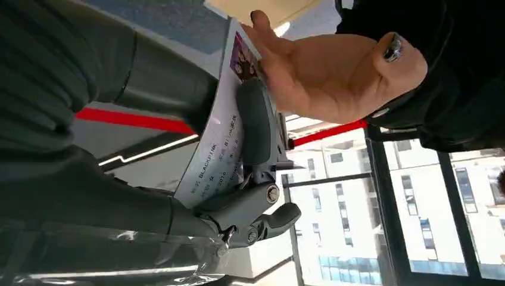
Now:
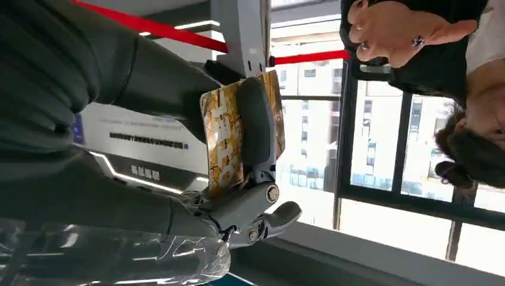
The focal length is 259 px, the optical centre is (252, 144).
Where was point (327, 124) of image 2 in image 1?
[366, 205]
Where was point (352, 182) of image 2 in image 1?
[414, 269]
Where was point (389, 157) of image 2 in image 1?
[450, 235]
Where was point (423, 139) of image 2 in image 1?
[484, 209]
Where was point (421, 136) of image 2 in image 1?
[481, 207]
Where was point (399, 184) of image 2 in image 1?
[478, 269]
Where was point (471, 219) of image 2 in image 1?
out of view
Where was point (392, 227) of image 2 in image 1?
out of view
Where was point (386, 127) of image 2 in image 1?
[434, 201]
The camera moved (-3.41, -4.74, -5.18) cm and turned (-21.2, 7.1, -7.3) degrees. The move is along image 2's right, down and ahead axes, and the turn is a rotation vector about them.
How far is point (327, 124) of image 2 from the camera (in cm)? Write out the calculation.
Match in image 1: (366, 205)
Lens distortion: small
Without the rotation = (366, 205) rotated by (21.2, -7.1, 7.3) degrees = (325, 119)
Parallax in y = 119 − 124 = -5 px, too small to triangulate
Depth ≈ 356.3 cm
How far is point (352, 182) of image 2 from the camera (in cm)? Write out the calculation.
Match in image 1: (414, 269)
Lens distortion: small
Without the rotation = (414, 269) rotated by (21.2, -7.1, 7.3) degrees = (350, 175)
Parallax in y = 175 − 182 = -7 px, too small to triangulate
Depth ≈ 340.4 cm
